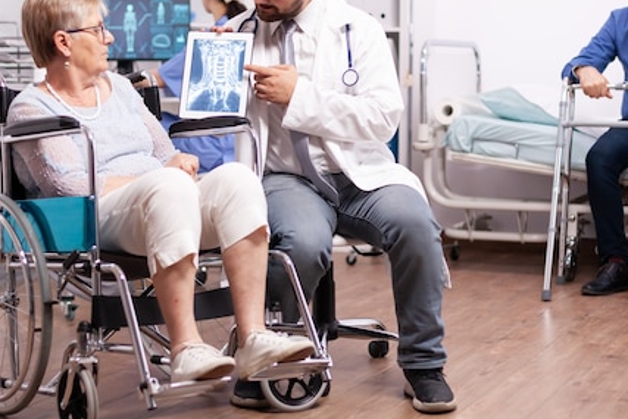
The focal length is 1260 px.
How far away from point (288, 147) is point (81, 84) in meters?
0.49

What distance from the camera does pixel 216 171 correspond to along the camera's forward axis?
2539 millimetres

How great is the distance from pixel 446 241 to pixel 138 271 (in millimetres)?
2959

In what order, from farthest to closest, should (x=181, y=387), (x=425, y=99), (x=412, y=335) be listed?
(x=425, y=99) > (x=412, y=335) > (x=181, y=387)

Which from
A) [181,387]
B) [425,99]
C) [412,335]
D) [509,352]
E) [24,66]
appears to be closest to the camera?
[181,387]

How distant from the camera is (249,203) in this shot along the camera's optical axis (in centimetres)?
247

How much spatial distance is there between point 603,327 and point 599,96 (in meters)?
0.94

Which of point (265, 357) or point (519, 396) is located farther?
point (519, 396)

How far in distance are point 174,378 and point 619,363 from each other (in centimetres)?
138

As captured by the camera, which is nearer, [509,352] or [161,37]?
[509,352]

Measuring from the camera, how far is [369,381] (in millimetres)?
3017

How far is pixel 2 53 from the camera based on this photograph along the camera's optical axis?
4.08 meters

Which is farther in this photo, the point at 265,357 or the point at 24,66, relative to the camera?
the point at 24,66

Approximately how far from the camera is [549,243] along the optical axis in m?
4.34

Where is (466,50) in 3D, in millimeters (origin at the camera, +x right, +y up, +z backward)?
(661, 686, -5462)

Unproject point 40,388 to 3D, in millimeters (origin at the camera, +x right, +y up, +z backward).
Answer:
(-566, -371, -2601)

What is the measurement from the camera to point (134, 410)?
108 inches

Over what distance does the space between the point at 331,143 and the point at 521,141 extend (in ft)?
6.51

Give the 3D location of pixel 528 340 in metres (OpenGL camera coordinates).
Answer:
(0.60, -0.36, -3.53)

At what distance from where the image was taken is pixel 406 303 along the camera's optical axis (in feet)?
8.97

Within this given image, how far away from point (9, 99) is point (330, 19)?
2.44 ft

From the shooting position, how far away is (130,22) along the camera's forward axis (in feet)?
14.0

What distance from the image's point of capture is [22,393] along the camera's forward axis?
2.59m
